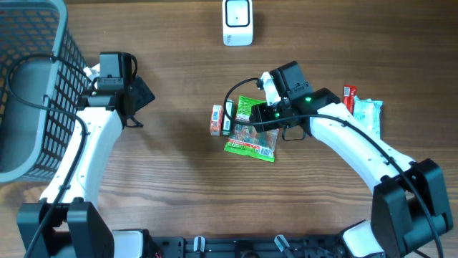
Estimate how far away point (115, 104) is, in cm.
54.7
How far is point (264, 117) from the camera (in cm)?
75.0
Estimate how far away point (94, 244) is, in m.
0.422
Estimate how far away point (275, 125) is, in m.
0.760
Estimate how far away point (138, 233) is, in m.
0.670
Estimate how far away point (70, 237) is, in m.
0.449
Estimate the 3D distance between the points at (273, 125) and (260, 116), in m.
0.037
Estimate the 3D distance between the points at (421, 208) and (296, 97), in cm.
28.9
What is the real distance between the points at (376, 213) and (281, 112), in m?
0.310
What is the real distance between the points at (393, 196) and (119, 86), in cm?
49.0
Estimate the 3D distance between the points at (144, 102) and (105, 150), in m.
0.252
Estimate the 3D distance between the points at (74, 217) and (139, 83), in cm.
42.6
